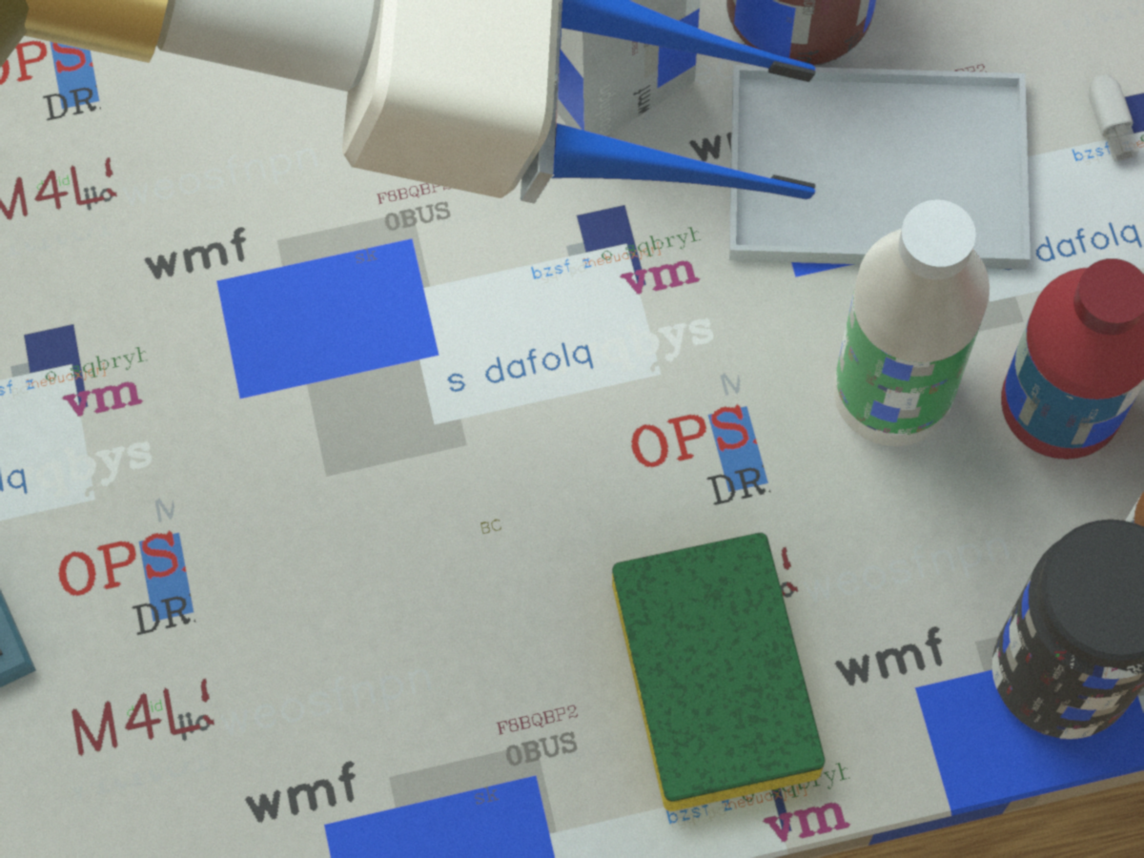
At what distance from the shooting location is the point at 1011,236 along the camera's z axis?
1186mm

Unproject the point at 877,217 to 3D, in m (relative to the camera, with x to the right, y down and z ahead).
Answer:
(0.148, -0.102, 1.191)

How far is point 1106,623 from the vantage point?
988 mm

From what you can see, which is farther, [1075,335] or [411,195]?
[411,195]

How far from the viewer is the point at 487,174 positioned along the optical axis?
2.877ft

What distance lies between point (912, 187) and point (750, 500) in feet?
0.589

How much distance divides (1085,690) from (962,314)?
16.5 centimetres

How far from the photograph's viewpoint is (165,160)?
121.1 centimetres

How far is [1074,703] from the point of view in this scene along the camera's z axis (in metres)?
1.041

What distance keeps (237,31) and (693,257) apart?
387 mm

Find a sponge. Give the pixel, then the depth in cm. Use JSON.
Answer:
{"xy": [717, 672], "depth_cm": 108.6}

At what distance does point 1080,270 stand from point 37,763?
20.19 inches

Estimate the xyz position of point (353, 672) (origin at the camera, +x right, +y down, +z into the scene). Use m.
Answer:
(-0.099, 0.110, 1.117)

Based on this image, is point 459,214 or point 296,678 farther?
point 459,214

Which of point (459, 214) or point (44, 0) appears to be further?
point (459, 214)

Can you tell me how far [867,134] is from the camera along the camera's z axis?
1207 millimetres

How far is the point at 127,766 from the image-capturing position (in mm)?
1103

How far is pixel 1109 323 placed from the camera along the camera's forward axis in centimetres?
103.5
